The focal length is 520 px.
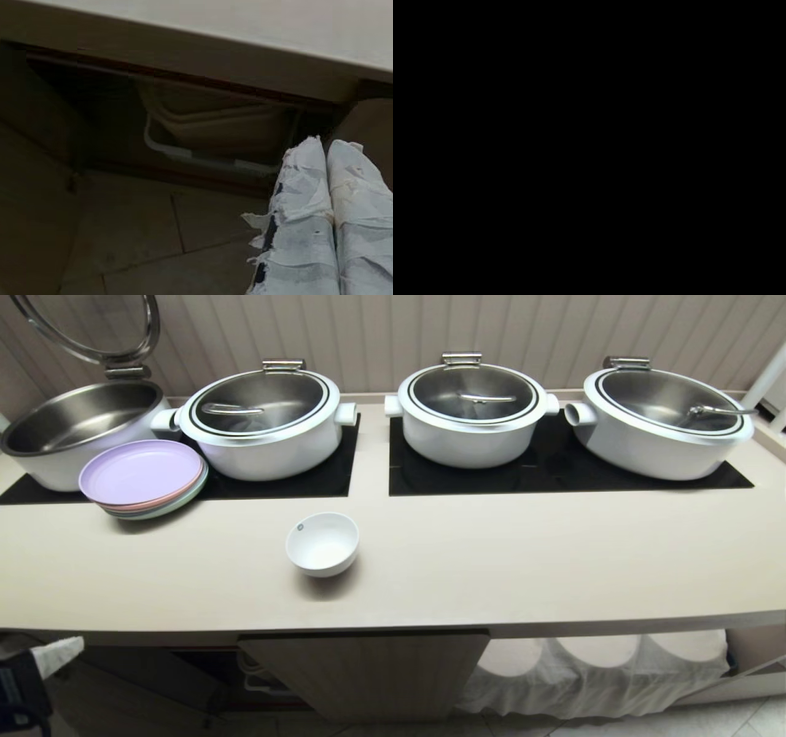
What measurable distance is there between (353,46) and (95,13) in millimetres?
138

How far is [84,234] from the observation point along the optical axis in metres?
1.178

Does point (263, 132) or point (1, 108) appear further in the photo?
point (263, 132)

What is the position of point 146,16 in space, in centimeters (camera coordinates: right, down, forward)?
(-2.5, -6.8, 28.9)

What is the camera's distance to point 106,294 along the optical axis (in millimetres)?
1146

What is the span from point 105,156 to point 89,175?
1.97 inches

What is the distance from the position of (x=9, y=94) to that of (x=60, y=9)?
47.4 centimetres

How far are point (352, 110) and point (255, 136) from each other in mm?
517

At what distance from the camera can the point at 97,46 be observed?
0.329 m

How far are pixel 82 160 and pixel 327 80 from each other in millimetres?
833

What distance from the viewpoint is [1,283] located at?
84.4cm

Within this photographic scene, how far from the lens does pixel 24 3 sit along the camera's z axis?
29.7 cm

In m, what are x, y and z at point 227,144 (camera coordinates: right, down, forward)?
(0.056, -0.004, 0.910)

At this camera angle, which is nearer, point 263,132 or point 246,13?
point 246,13

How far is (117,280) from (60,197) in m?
0.254

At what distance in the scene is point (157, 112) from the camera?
847mm

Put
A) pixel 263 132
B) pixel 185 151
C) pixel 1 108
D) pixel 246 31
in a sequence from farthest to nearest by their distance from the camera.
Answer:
pixel 185 151 > pixel 263 132 > pixel 1 108 > pixel 246 31

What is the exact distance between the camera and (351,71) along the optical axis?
0.285m

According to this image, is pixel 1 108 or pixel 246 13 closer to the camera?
pixel 246 13

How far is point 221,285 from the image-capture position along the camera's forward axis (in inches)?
44.73

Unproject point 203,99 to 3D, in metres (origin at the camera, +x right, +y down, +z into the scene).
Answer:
(0.013, -0.071, 0.793)

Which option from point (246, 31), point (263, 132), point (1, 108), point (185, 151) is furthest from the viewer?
point (185, 151)

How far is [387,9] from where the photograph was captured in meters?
0.285
